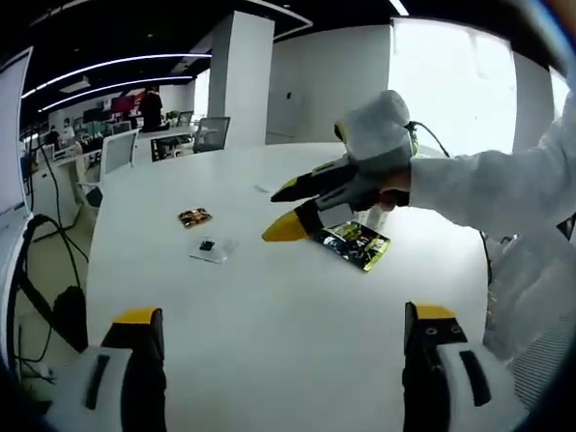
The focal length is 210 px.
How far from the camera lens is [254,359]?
0.169 m

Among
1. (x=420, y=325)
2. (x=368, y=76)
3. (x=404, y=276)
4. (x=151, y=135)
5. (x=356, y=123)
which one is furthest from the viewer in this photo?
(x=368, y=76)

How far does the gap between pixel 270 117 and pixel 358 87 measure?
5.998ft

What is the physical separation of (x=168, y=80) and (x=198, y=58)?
1333mm

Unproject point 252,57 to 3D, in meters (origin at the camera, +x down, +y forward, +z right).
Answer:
(-2.261, 2.242, -0.495)

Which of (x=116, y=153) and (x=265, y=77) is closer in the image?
(x=116, y=153)

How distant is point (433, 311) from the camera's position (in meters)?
0.081

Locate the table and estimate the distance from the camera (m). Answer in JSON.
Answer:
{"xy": [261, 349], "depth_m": 0.180}

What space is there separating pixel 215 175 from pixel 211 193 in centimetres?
15.9

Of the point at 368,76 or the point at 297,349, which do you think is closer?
the point at 297,349

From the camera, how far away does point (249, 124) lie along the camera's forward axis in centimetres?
276.9

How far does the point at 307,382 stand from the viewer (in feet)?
0.489

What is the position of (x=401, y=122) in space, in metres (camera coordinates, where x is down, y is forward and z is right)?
(-0.085, 0.151, 0.104)

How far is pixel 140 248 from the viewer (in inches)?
11.32

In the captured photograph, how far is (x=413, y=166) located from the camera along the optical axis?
184 millimetres

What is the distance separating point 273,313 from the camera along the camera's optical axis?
0.224 metres

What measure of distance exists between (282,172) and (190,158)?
450 mm

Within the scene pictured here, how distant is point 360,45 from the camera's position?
6.610 feet
